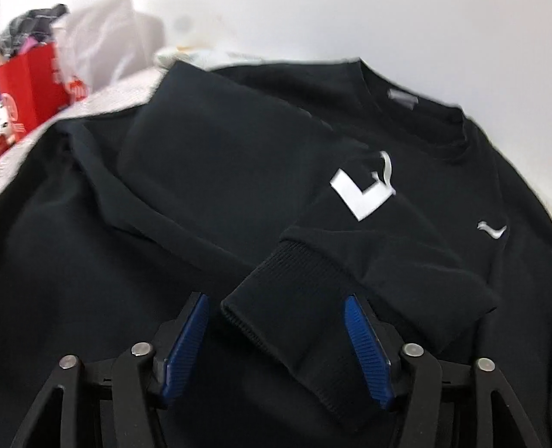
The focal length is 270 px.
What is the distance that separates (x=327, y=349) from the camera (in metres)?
0.11

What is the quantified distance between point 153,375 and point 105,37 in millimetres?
553

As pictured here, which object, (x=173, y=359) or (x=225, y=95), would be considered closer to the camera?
(x=173, y=359)

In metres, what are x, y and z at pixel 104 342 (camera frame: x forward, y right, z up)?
(0.099, -0.082, -0.056)

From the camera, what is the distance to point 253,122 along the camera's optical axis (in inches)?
7.93

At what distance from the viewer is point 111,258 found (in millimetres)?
127

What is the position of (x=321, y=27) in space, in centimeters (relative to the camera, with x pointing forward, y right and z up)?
(31.3, 6.8, 29.3)

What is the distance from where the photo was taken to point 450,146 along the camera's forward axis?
27.4cm

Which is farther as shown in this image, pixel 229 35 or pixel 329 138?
pixel 229 35

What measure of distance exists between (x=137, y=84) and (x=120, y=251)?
0.34m

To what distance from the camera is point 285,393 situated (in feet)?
0.34

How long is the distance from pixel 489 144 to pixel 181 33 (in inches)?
21.19

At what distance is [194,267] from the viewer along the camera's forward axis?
14.1 centimetres

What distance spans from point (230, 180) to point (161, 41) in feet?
1.44

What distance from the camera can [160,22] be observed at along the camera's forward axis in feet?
1.18

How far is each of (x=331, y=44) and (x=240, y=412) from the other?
1.413ft

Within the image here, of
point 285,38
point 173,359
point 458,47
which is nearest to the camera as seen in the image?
point 173,359

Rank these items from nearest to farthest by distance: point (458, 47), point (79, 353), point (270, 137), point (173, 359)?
point (173, 359)
point (79, 353)
point (270, 137)
point (458, 47)

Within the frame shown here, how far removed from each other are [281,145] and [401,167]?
0.13m

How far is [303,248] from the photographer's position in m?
0.14

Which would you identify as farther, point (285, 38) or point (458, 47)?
point (285, 38)

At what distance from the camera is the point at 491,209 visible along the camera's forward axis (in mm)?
233

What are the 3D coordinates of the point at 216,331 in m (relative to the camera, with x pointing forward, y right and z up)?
(0.118, -0.028, -0.051)
